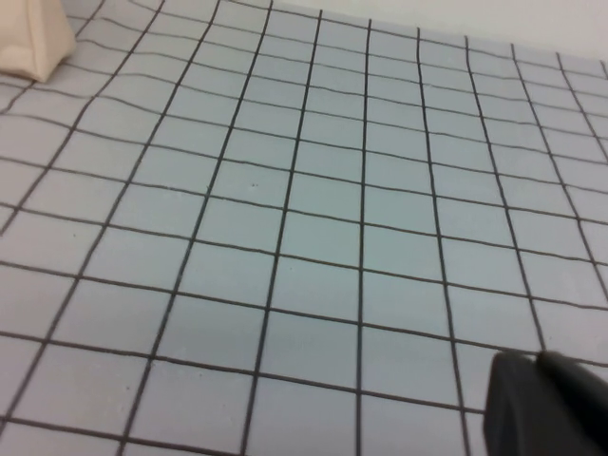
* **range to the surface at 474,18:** 59.1cm.
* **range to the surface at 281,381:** 27.7cm.
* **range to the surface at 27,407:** 24.8cm.
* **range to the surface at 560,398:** 9.5cm.
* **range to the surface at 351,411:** 27.1cm.
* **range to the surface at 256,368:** 27.9cm.
